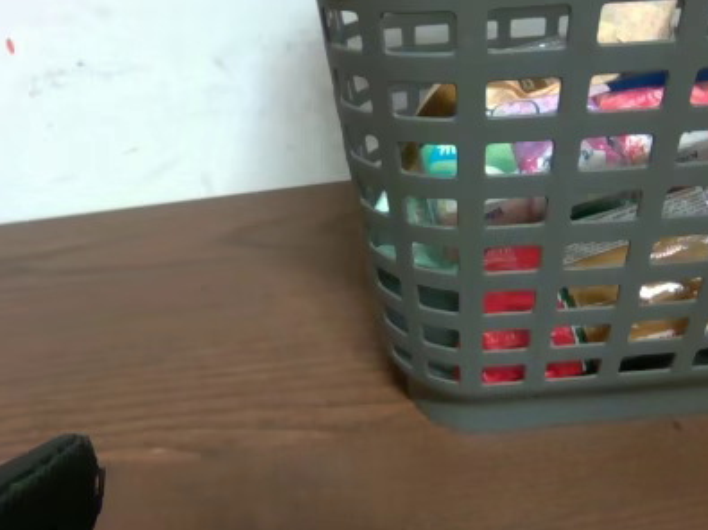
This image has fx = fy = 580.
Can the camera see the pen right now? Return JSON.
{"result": false}

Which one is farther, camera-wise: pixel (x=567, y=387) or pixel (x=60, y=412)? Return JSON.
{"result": "pixel (x=60, y=412)"}

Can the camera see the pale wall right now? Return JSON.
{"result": true}

